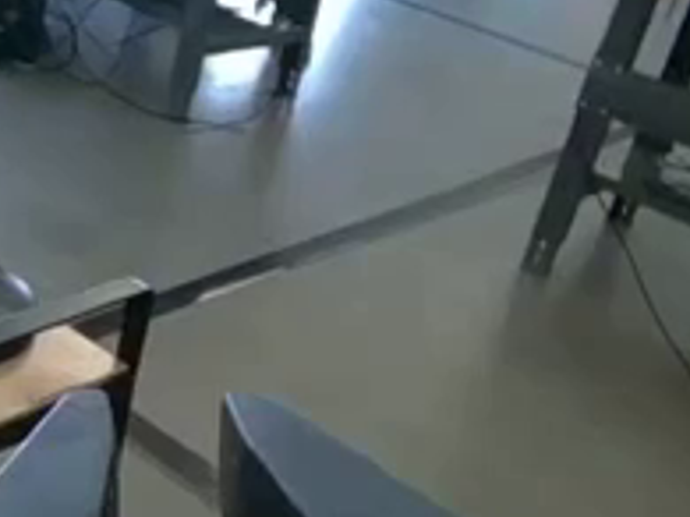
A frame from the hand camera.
<question>Between pixel (224, 161) and pixel (475, 486), which is at greater depth?</question>
<answer>pixel (224, 161)</answer>
<question>In this picture, how far from the camera is pixel (582, 260)?</question>
<answer>approximately 323 cm</answer>
<question>what is distance of pixel (323, 295) to the camera</question>
<answer>approximately 268 cm</answer>
<question>Depth of pixel (313, 292) from the viewer?</question>
<answer>approximately 269 cm</answer>
